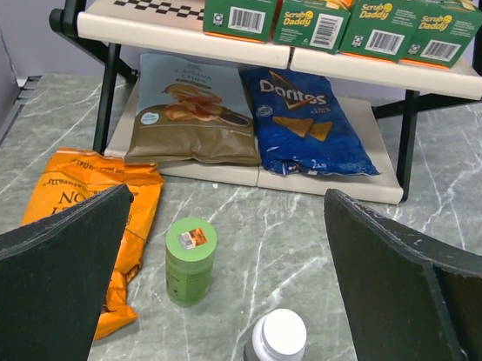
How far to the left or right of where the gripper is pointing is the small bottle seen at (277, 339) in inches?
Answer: 1.6 inches to the right.
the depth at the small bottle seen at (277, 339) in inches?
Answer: 11.5 inches.
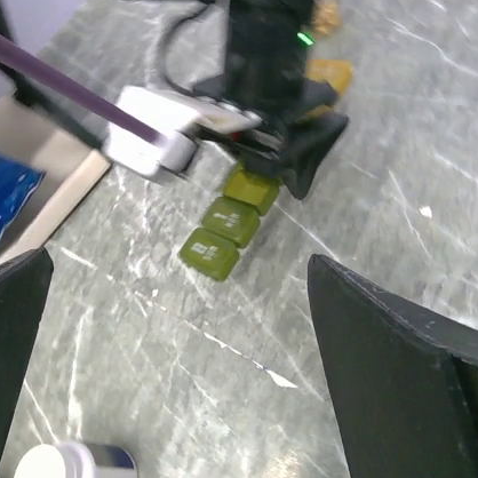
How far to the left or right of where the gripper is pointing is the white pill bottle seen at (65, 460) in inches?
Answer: 3.0 inches to the left.
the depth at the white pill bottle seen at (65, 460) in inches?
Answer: 11.0 inches.
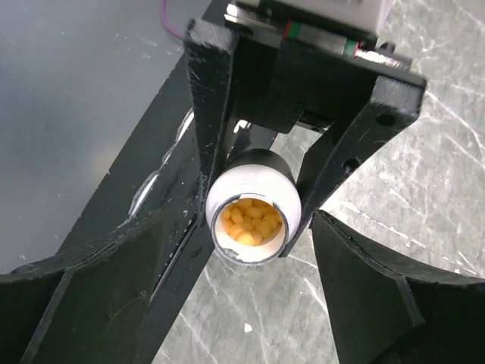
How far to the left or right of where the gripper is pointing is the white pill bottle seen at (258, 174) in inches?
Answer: 0.4 inches to the right.
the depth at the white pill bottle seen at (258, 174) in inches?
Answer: 5.8 inches.
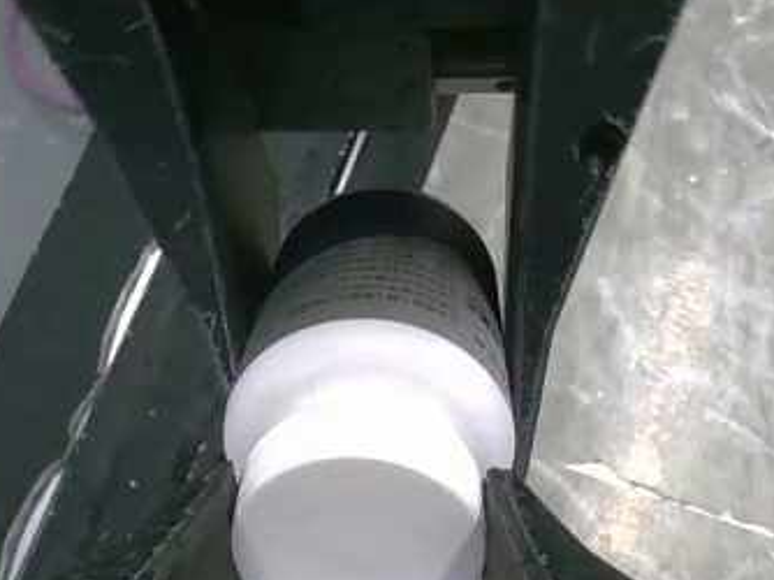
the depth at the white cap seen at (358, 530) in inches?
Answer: 5.3 inches.
